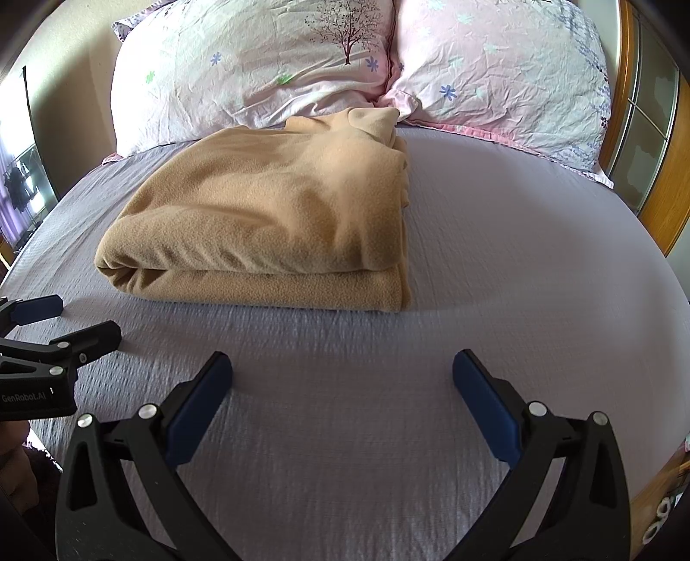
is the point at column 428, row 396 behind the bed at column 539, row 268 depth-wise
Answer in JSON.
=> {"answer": false}
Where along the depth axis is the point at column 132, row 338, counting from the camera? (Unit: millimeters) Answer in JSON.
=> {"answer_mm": 114}
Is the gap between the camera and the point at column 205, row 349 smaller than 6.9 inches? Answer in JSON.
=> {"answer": true}
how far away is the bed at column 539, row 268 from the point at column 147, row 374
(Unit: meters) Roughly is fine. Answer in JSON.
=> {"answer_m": 0.25}
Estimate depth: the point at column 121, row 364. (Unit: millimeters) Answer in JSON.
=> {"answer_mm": 103}
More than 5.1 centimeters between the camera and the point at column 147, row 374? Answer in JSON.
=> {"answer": true}
